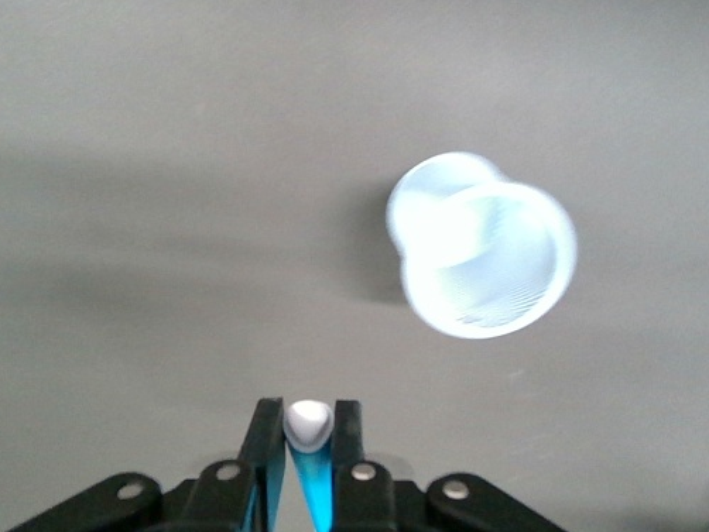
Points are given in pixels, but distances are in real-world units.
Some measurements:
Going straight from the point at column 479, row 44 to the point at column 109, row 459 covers 41.9 centimetres.
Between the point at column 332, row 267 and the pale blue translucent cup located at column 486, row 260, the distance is 10.8 centimetres.
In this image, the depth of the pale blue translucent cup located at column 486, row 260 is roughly 37.6 centimetres.
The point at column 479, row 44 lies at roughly 35.1 centimetres from the camera.
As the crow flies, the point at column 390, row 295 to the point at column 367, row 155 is 10.5 centimetres.
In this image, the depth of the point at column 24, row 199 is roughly 36.1 centimetres.
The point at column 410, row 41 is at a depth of 34.7 centimetres.
